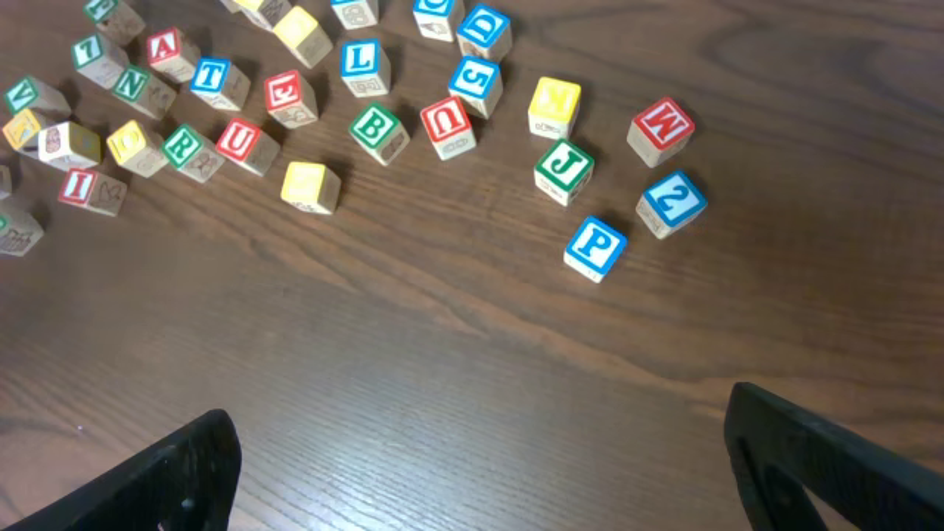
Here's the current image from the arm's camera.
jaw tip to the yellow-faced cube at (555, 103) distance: 29 centimeters
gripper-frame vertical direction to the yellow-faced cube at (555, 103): up
